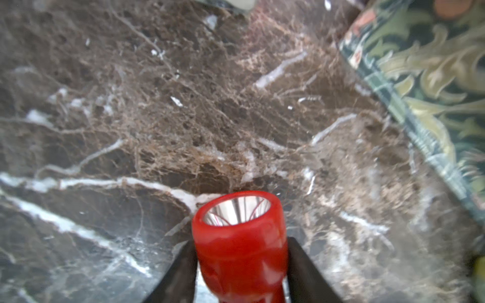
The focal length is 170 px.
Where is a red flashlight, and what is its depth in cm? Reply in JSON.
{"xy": [223, 229], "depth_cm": 6.8}
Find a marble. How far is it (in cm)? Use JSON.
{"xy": [167, 104], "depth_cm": 10.0}
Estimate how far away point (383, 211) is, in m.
0.134
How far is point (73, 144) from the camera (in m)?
0.091
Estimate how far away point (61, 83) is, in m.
0.089
